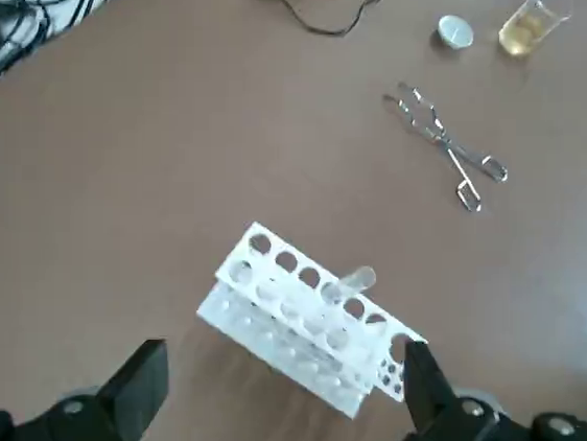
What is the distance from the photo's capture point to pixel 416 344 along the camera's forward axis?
132mm

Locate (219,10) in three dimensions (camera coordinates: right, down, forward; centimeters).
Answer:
(-11.2, -32.0, 61.7)

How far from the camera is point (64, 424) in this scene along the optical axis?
9.3 cm

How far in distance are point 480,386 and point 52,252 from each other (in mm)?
549

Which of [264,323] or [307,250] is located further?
[307,250]

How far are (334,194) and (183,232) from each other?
207mm

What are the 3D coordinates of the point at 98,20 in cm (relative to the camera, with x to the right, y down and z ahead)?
(-27.0, -27.8, 56.6)

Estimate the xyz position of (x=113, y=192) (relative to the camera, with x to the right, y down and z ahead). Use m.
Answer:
(-0.217, -0.034, 0.497)

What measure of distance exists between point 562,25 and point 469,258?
0.588m

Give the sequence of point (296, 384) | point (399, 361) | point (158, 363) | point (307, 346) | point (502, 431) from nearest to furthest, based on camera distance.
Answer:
point (502, 431) < point (158, 363) < point (307, 346) < point (296, 384) < point (399, 361)

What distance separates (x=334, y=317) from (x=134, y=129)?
0.349 meters

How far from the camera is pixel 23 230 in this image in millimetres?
462

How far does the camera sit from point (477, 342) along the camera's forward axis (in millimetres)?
539

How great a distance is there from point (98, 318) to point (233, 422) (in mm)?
186

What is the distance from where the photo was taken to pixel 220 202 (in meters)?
0.523

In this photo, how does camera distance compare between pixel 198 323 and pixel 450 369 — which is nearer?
pixel 198 323

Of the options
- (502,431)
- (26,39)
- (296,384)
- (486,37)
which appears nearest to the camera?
(502,431)

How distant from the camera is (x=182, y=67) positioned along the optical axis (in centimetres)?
57.2

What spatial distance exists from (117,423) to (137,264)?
1.283 ft

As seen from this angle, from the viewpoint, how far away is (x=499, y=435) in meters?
0.089

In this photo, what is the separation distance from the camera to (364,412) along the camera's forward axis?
476 millimetres

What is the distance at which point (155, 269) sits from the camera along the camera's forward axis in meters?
0.479
